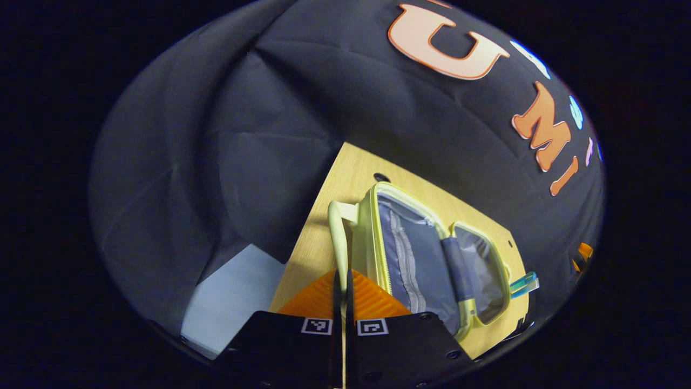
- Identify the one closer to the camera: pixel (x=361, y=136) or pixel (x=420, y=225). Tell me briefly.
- Of the two, pixel (x=361, y=136) and pixel (x=420, y=225), the one nearest the camera is pixel (x=420, y=225).
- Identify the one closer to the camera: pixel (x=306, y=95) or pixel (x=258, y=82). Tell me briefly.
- Of the two, pixel (x=306, y=95) and pixel (x=258, y=82), the one nearest the camera is pixel (x=258, y=82).
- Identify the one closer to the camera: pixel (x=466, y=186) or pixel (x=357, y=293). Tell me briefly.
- Of the two, pixel (x=466, y=186) and pixel (x=357, y=293), the one nearest the camera is pixel (x=357, y=293).
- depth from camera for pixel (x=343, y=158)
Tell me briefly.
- Pixel (x=343, y=158) is at a depth of 50.6 centimetres.
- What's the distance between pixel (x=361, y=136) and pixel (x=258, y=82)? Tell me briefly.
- The 3D distance between pixel (x=361, y=136) and pixel (x=258, y=82) comes to 39.5 centimetres.
